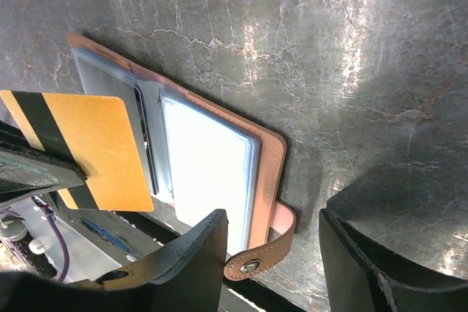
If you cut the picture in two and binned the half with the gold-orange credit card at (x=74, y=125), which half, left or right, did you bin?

Left

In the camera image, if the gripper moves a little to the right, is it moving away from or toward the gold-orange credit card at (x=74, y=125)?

Away from

